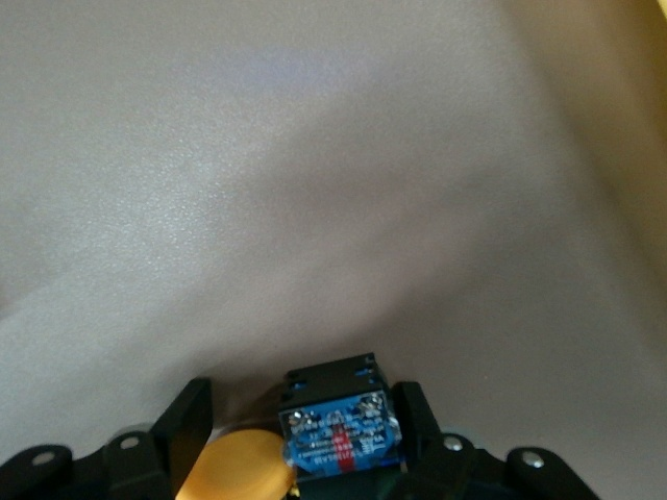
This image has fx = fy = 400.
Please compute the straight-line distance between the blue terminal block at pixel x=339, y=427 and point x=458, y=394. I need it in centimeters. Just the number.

5.1

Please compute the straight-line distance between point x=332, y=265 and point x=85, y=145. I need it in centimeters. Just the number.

9.3

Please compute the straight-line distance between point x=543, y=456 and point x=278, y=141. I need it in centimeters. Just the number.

11.9

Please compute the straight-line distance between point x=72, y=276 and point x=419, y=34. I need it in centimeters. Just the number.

14.4

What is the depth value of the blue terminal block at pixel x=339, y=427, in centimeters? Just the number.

12.3

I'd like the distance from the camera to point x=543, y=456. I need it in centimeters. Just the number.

10.0

